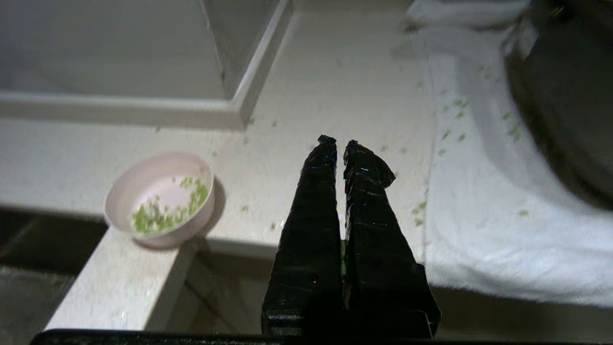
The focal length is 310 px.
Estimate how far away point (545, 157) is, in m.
0.384
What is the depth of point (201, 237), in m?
0.351
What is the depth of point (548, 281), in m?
0.293
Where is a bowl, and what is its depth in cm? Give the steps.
Location: (150, 195)
Edge pixels: (138, 242), (190, 153)
Size in pixels = √((190 − 138)² + (242 − 153)²) = 103 px
True size ≈ 11.4 cm
Depth = focal length × true size / size in pixels = 310 × 11.4 / 103 = 34.3 cm
